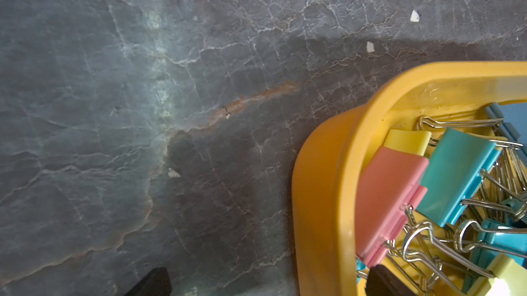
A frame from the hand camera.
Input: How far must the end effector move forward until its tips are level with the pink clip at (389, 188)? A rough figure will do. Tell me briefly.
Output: 3 cm in the pointing direction.
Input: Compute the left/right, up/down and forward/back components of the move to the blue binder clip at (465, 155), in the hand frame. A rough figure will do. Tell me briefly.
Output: Looks like 11 cm right, 3 cm up and 5 cm forward.
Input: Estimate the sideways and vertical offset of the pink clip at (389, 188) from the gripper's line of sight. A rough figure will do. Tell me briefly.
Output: Approximately 6 cm right and 2 cm up.
